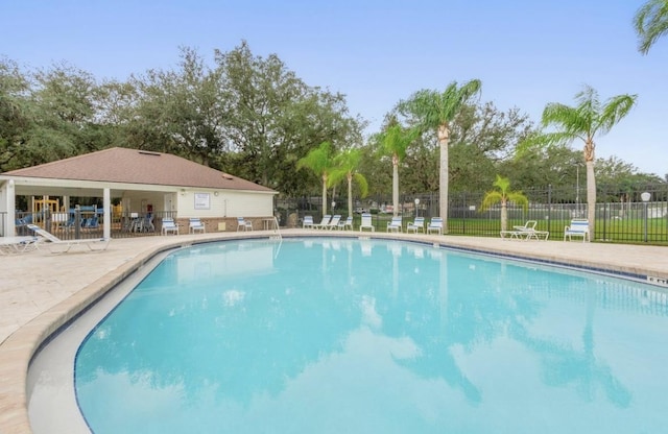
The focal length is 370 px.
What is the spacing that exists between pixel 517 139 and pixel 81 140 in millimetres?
31287

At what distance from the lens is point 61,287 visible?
5.95 metres

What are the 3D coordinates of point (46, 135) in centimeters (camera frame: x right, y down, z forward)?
(-1509, -430, 1956)

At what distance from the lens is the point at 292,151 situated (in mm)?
24688

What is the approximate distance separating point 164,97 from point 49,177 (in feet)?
37.5

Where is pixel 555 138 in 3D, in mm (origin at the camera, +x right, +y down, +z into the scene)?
(8307, -2952, 13961)

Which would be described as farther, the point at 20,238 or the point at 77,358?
the point at 20,238

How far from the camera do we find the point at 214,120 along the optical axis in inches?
992

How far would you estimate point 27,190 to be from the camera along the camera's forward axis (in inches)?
656

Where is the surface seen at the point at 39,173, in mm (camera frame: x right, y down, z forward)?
(-11328, -1664, 14320)

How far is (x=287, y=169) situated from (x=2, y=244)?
17.2 metres

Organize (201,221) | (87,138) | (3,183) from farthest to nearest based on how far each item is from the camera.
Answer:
(87,138) → (201,221) → (3,183)

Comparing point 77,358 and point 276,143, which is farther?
point 276,143

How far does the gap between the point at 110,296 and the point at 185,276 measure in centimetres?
243

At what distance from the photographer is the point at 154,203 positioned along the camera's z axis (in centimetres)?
2164

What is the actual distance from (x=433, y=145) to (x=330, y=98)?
26.5 ft

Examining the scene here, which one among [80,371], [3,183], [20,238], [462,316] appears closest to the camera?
[80,371]

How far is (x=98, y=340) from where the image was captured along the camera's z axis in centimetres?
458

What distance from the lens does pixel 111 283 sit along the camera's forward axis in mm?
6461

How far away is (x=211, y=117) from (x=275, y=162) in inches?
202

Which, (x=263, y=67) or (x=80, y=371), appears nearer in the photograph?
(x=80, y=371)

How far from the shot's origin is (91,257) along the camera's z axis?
31.8 feet

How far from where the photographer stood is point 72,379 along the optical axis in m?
3.46
